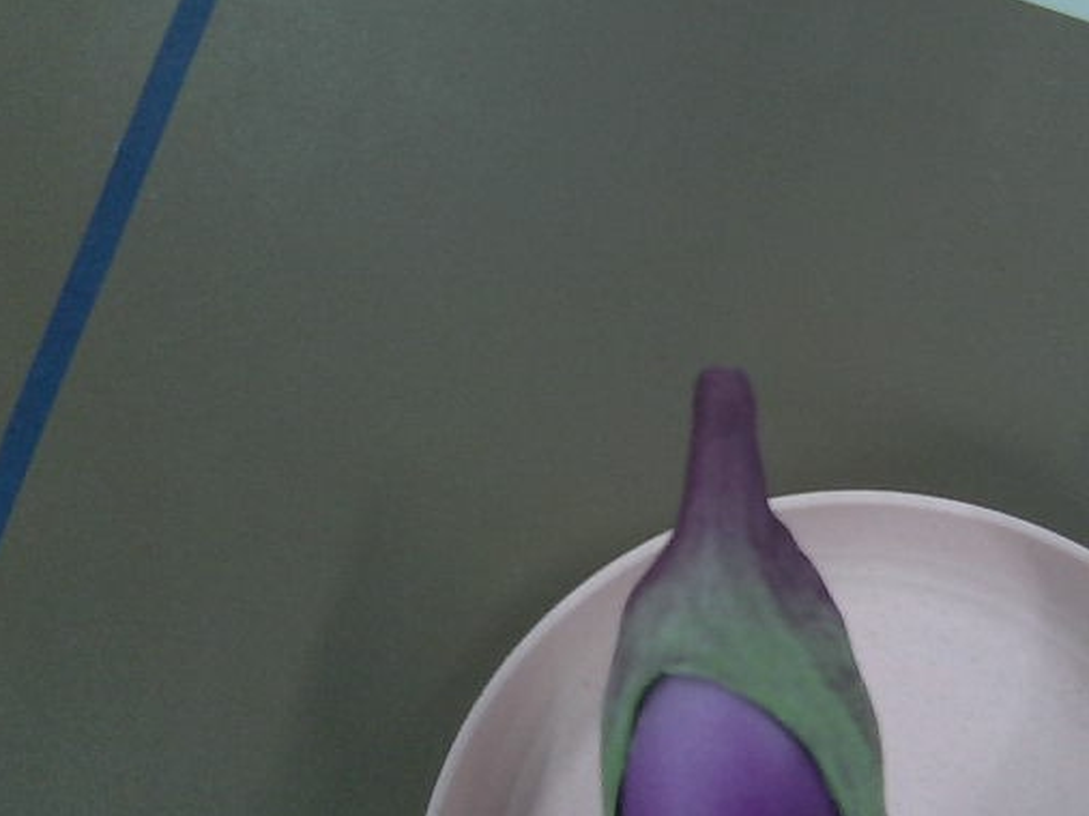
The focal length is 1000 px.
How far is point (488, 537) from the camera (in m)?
0.26
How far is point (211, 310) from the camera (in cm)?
26.8
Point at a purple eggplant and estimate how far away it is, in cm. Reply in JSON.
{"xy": [744, 765], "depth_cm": 13.0}
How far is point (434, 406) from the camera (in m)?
0.26
